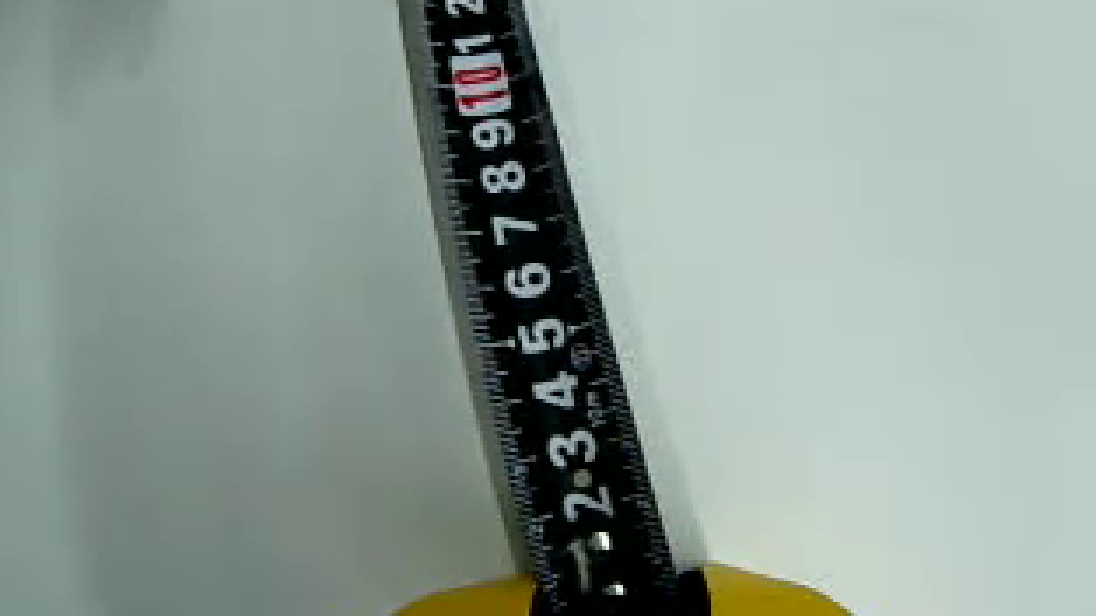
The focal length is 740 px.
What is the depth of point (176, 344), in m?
0.138
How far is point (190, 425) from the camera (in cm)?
13.3
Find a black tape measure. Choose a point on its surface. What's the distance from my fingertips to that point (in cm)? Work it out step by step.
Where the fingertips would meet: pixel (639, 542), depth ≈ 12.5 cm
Black tape measure: pixel (544, 362), depth ≈ 11.7 cm
Forward = object depth - fingertip depth = 11.7 - 12.5 = -0.8 cm
Right of the fingertips ≈ -1.6 cm
Down from the fingertips ≈ -3.6 cm
Straight-line distance = √(forward² + right² + down²) = √((-0.8)² + (-1.6)² + (-3.6)²) = 4.0 cm
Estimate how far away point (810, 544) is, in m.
0.130
